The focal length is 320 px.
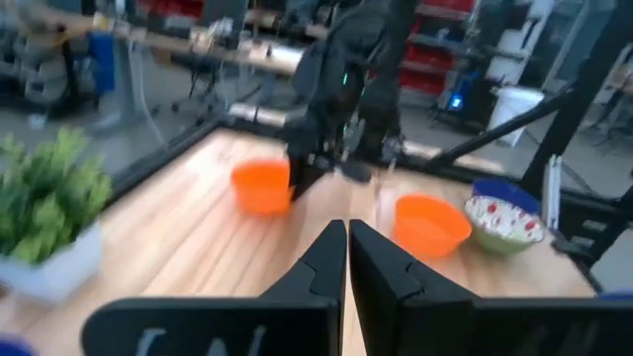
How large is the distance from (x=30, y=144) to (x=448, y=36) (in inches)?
165.06

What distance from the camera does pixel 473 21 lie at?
373.9 cm

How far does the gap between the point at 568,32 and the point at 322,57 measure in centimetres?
443.2

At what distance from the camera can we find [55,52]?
7.663 ft

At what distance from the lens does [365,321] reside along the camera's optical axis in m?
0.083

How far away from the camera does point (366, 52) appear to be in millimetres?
414

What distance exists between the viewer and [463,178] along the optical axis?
28.19 inches

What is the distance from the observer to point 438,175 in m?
0.721

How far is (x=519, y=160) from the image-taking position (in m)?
3.255

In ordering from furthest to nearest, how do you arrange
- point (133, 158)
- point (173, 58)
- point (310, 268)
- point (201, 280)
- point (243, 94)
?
point (243, 94) → point (173, 58) → point (133, 158) → point (201, 280) → point (310, 268)

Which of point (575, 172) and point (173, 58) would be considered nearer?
point (173, 58)

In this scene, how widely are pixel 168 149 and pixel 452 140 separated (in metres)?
3.350

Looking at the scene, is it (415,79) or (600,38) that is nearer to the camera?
(600,38)

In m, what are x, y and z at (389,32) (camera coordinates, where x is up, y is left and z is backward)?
(0.203, -0.095, -0.434)

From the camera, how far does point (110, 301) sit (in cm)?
32.7

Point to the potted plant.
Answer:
(45, 212)

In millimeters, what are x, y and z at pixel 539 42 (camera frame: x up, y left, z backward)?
(1598, -2532, -3638)

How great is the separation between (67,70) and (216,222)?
2809 millimetres
